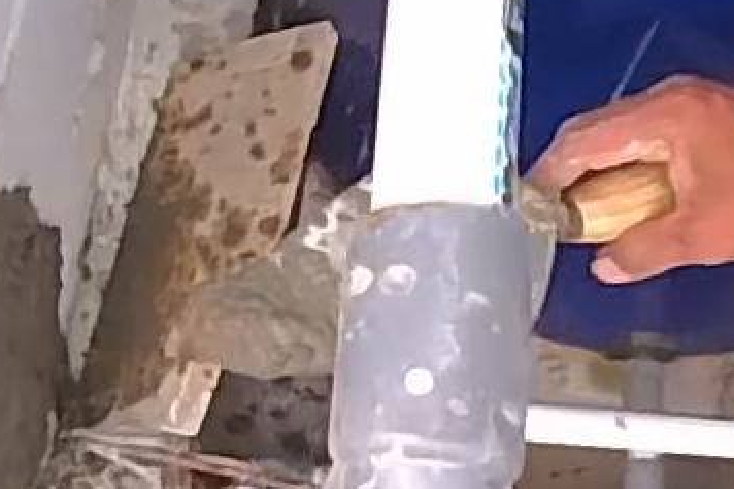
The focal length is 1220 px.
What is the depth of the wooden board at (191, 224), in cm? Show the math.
Edges: (328, 24), (84, 424)
Real size ≈ 35.9 cm
Size in the image = sqrt((328 - 84)^2 + (424 - 24)^2) = 469 px
Distance = focal length * real size / size in the image = 1220 * 35.9 / 469 = 93.4 cm
